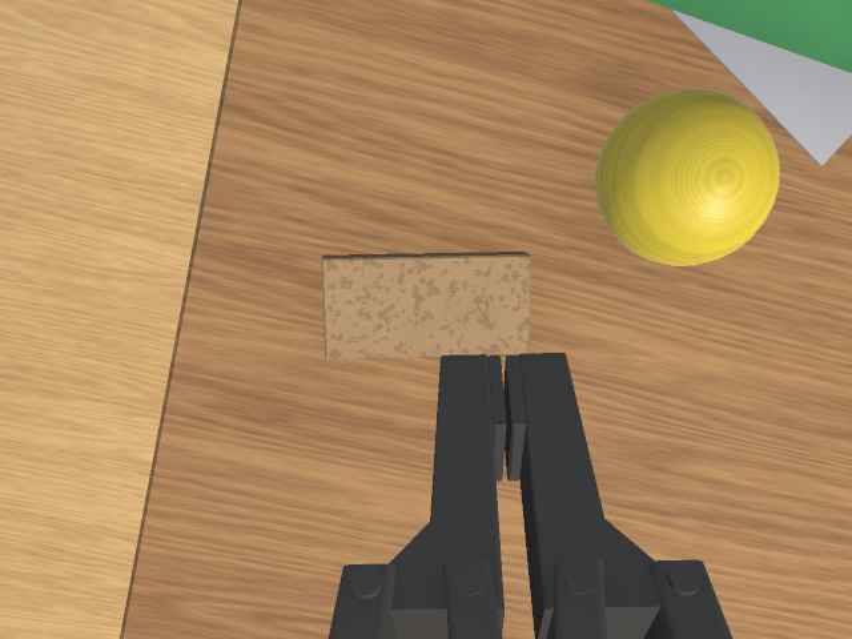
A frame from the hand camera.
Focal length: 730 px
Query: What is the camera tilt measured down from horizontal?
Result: 79 degrees.
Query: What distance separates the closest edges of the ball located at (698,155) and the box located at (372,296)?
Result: 3.2 centimeters.
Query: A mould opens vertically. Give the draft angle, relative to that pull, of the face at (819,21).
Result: 0 degrees.
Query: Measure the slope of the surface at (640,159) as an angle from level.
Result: 50 degrees.
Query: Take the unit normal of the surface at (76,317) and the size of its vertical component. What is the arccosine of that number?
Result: 0 degrees.
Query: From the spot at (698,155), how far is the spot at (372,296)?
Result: 13.3 centimeters.
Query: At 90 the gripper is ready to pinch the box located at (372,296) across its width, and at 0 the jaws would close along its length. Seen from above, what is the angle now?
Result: 1 degree.
